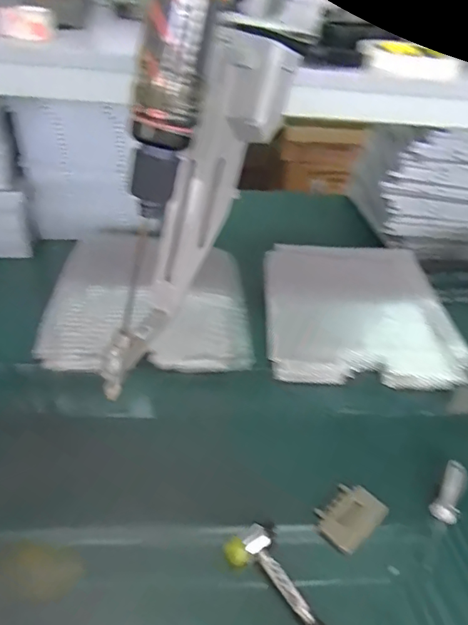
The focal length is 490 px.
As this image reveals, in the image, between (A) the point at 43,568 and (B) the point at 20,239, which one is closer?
(B) the point at 20,239

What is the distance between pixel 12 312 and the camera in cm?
99.8

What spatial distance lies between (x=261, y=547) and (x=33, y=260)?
727 millimetres

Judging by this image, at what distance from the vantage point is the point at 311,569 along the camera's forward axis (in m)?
1.162

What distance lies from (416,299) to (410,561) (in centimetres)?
57.9

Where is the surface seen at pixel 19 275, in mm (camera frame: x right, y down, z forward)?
(-433, -74, 997)

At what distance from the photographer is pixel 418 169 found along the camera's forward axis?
3.248ft

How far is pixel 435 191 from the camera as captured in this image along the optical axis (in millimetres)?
1011

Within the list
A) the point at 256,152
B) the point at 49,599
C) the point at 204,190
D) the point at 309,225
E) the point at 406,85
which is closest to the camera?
the point at 204,190

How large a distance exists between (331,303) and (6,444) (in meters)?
0.786

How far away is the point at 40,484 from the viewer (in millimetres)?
1143

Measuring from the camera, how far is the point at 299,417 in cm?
121.9

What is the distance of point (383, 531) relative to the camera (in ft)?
3.607

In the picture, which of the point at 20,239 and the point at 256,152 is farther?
the point at 256,152

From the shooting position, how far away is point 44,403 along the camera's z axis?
112.2 cm

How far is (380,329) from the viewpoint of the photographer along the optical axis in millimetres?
806

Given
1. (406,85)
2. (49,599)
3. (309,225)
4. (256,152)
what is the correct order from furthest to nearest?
(256,152) > (309,225) > (49,599) > (406,85)

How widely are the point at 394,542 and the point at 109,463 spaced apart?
2.210 feet

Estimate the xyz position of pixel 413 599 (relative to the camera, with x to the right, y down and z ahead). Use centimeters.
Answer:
(36.9, 59.1, 101.7)

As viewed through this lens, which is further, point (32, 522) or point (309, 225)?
point (309, 225)

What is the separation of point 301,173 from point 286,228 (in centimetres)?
115.5

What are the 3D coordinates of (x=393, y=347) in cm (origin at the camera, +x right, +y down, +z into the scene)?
(24.9, 5.4, 77.2)

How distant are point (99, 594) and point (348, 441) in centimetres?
65.9
